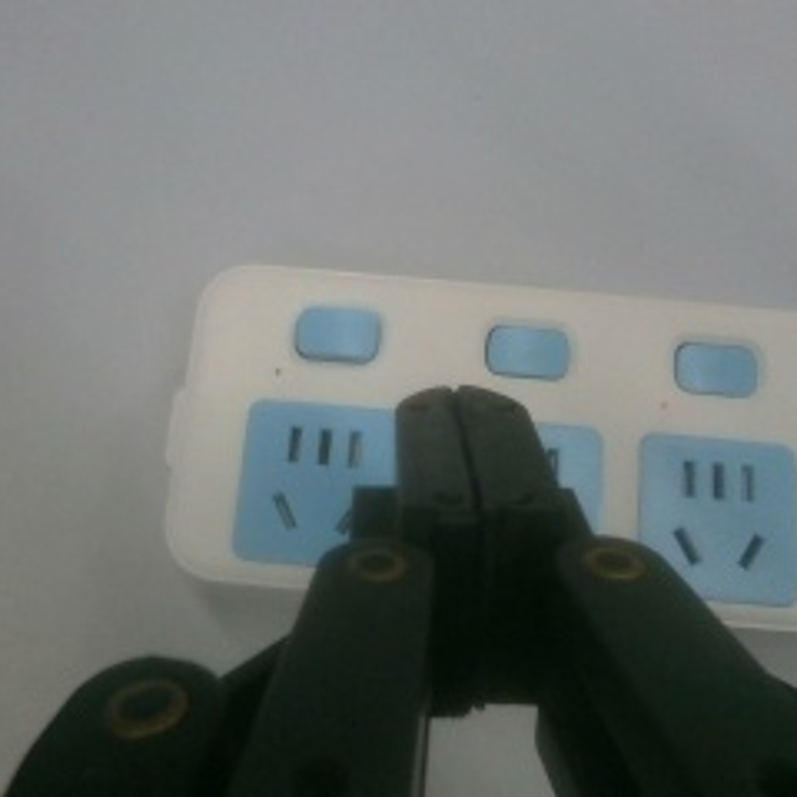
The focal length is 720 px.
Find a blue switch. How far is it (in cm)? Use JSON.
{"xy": [337, 330], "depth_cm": 16.0}
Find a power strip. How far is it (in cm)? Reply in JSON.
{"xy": [742, 423], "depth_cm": 15.8}
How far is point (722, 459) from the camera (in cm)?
15.6
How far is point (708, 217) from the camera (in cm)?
20.1
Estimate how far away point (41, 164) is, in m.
0.20
